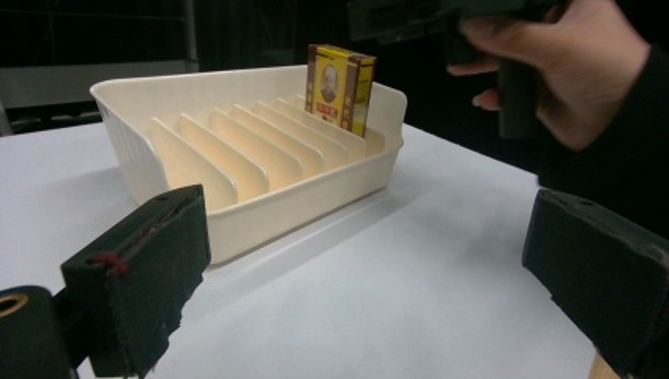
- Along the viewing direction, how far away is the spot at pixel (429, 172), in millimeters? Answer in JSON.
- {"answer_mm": 400}
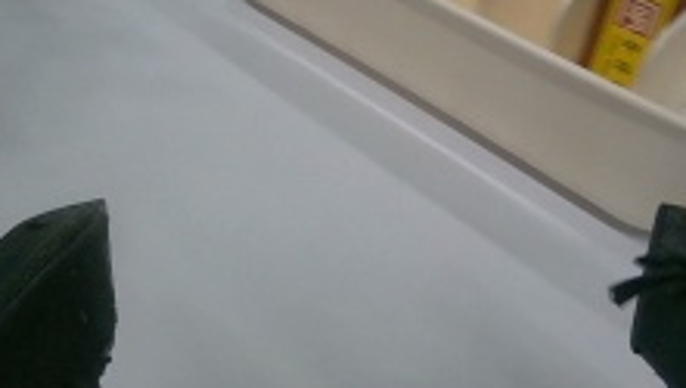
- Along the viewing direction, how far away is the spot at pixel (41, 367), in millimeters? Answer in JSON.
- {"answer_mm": 71}
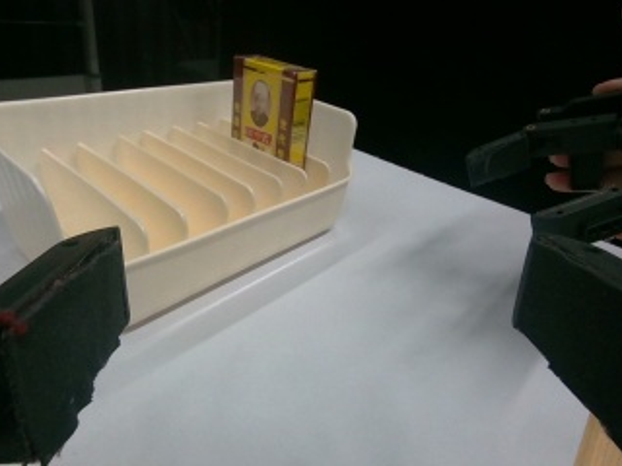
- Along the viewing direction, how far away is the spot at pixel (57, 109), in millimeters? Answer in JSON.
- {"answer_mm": 267}
